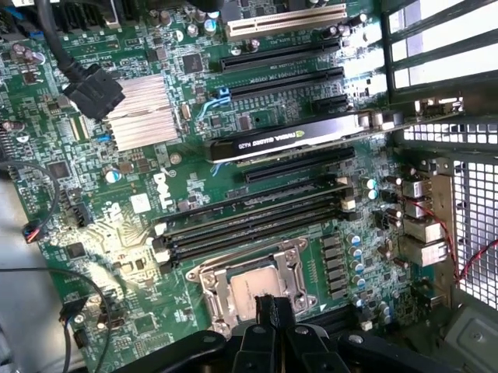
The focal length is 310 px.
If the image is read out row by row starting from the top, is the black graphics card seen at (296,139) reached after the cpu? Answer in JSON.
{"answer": "no"}

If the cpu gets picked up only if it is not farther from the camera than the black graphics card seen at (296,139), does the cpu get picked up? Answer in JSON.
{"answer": "no"}

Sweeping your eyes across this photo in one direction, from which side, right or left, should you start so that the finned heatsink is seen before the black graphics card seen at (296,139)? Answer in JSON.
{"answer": "left"}

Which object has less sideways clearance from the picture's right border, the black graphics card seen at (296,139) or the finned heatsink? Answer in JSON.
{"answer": "the black graphics card"}

